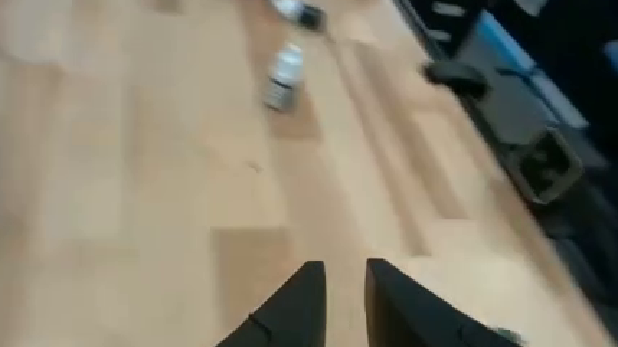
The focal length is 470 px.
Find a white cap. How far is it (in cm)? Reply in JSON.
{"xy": [288, 66], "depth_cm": 32.2}
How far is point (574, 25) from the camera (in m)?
2.119
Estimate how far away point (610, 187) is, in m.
0.309
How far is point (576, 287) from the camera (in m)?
0.306
